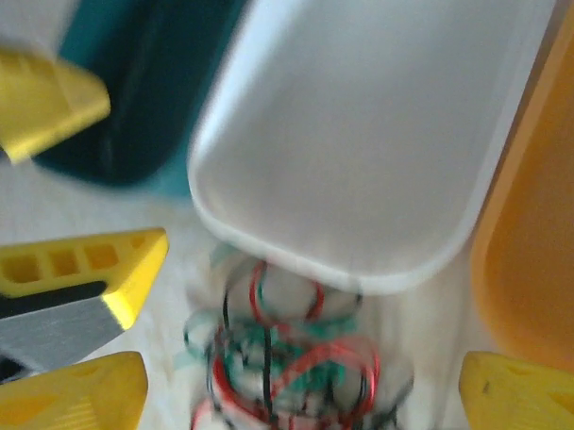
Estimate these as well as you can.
| left or right from the gripper to the teal bin located at column 156, row 51 | left |
| left or right from the gripper to the orange bin located at column 538, row 254 | right |
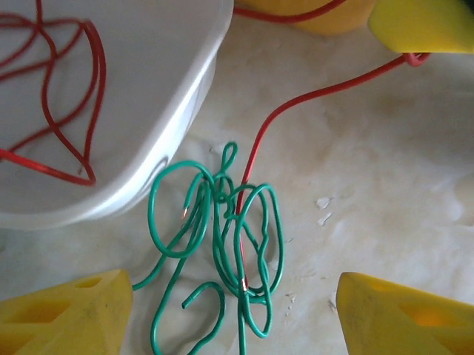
| left or right from the gripper to the white plastic tray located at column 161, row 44 | left |
| left or right from the gripper to the yellow bin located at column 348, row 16 | right |
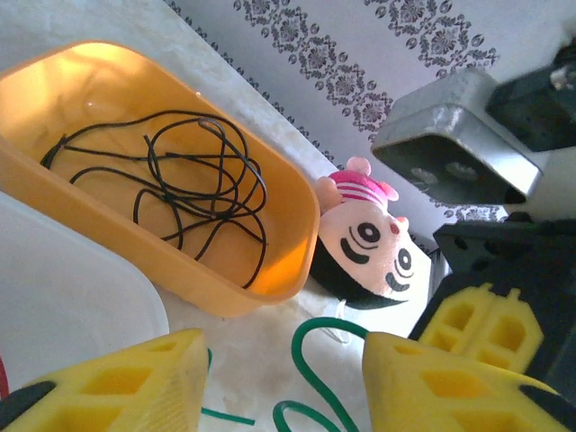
| left or right from the gripper to the orange bin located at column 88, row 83 | left |
